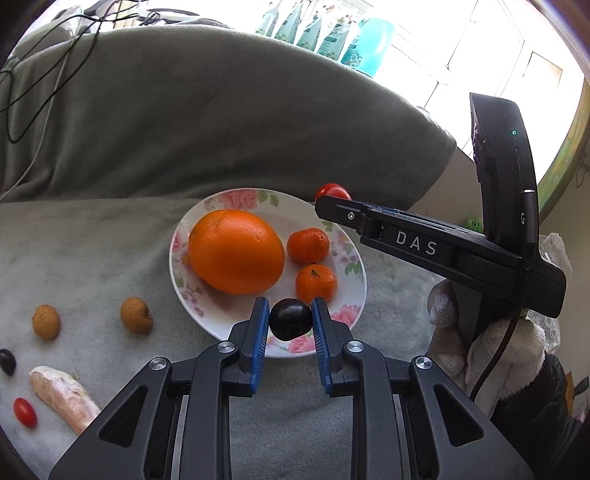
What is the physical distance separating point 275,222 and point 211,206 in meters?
0.072

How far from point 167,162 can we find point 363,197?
0.976 feet

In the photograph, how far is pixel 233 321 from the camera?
156 mm

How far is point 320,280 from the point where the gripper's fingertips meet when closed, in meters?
0.060

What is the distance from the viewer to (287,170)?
0.940 feet

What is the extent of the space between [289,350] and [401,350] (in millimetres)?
136

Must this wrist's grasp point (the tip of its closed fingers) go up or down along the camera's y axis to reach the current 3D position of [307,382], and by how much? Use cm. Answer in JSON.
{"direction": "down", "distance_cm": 7.2}

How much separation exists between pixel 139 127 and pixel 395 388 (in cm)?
29.3

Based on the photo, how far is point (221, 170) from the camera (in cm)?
26.0

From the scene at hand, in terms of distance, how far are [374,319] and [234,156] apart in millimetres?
243

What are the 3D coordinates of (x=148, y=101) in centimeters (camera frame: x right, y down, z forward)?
(-14.7, -14.8, 16.4)

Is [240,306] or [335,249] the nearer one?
[240,306]

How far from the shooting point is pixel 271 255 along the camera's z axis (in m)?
0.159

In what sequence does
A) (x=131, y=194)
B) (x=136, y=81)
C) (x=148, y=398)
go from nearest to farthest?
1. (x=148, y=398)
2. (x=136, y=81)
3. (x=131, y=194)

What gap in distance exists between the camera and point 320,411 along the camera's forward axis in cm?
14.1

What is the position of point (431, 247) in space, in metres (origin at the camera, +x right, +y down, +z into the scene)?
(0.061, 0.001, 0.086)

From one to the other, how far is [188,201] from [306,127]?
0.164 meters

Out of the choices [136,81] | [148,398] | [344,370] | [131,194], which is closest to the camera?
[148,398]

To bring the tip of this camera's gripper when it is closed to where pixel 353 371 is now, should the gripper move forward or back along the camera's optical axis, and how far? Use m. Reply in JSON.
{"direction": "back", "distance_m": 0.064}

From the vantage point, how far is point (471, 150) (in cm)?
131.0

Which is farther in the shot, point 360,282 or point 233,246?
point 360,282

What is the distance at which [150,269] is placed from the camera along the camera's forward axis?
16.9 centimetres

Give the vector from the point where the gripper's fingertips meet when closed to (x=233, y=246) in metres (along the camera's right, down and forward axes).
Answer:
(-0.037, -0.034, 0.014)

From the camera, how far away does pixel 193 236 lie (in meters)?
0.149

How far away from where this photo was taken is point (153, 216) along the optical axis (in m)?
0.205

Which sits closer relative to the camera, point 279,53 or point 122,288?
point 122,288

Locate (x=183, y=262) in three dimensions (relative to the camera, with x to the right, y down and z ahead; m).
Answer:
(-0.083, 0.013, 0.162)
